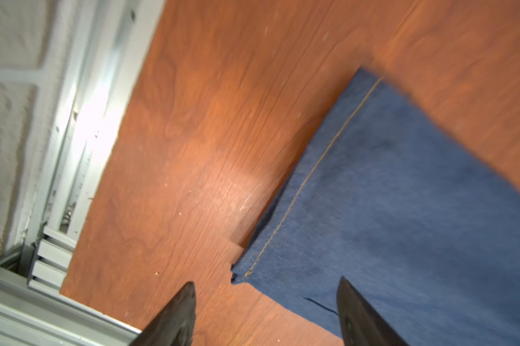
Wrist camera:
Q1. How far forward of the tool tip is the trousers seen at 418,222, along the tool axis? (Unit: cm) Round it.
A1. 6 cm

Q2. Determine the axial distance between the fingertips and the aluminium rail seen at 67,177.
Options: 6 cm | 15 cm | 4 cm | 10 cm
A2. 10 cm

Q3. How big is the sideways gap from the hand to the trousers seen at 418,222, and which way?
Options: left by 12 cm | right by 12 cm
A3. right by 12 cm

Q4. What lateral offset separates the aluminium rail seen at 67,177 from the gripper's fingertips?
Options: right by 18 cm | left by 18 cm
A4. left by 18 cm

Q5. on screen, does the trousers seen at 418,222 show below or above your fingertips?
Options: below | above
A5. above

